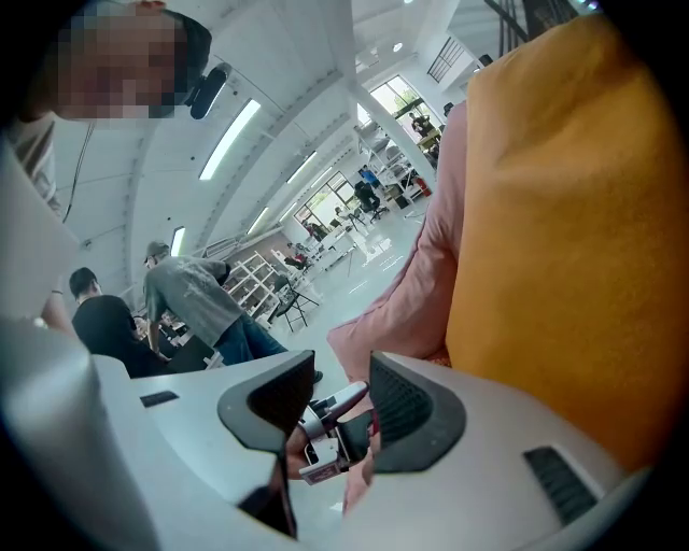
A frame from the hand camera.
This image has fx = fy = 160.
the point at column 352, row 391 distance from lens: 0.25 m
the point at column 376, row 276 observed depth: 2.01 m
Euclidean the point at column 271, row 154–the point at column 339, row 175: 1.98 m
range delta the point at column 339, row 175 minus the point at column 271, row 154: 1.34 m
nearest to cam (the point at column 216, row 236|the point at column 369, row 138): the point at column 369, row 138
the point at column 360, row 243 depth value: 3.79 m
